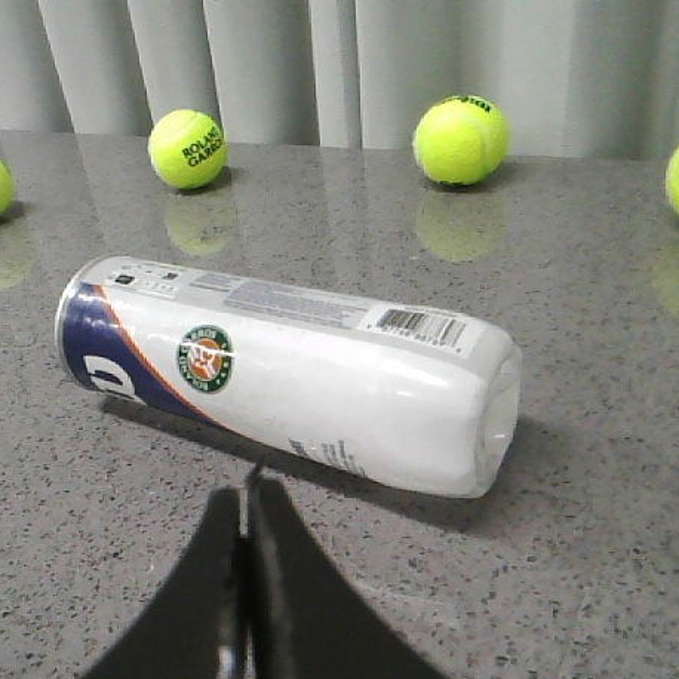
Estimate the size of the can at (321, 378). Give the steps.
Real size ≈ 20.8 cm
Opposite edges: (55, 325), (516, 417)
Size in the image = sqrt((516 - 55)^2 + (417 - 325)^2) = 470 px
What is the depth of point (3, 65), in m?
0.921
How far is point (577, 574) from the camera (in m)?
0.260
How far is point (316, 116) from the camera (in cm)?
71.6
